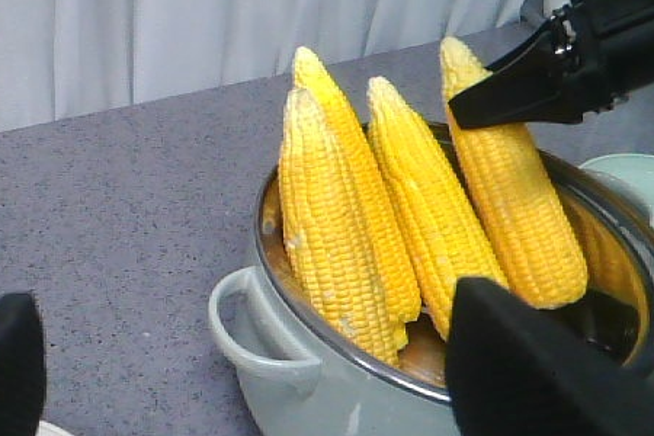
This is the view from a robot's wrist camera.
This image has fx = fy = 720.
Query: how far is the corn from the camera along each axis (x right, y up, z forward)? give three numbers in cm.
Result: 12.7, -5.9, 44.7
